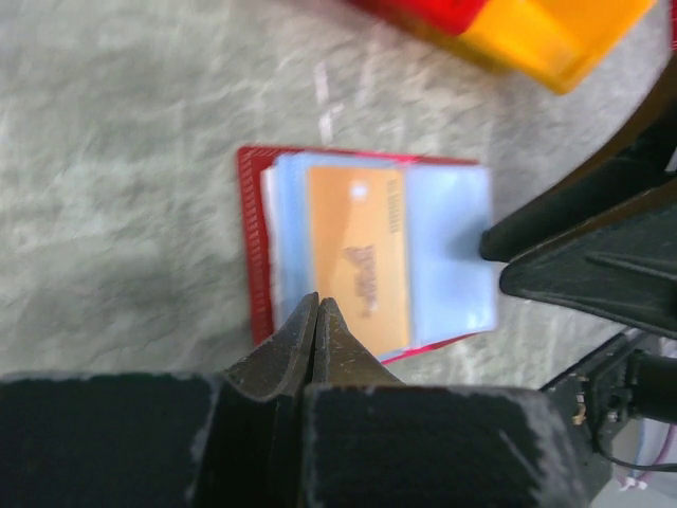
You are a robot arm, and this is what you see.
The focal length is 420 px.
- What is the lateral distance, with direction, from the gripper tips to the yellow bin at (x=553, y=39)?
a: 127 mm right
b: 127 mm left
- a: 127 mm right
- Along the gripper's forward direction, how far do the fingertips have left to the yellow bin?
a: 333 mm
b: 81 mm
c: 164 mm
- c: 164 mm
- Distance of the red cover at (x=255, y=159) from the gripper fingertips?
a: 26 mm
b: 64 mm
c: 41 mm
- b: 64 mm
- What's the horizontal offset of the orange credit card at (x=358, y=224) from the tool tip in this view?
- 15 mm right.
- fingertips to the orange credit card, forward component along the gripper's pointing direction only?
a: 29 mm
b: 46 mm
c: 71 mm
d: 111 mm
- b: 46 mm
